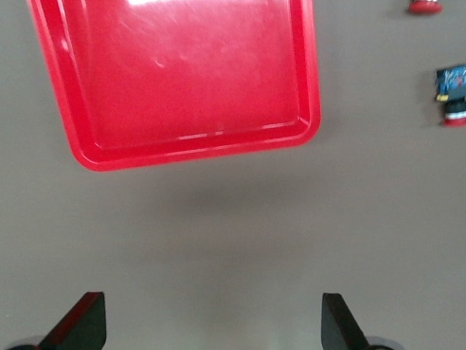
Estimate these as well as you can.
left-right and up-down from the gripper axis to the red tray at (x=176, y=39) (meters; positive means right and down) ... [-0.068, -0.191]
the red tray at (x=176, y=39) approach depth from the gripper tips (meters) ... 0.319
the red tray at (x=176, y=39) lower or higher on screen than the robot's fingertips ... higher
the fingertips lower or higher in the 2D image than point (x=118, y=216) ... lower
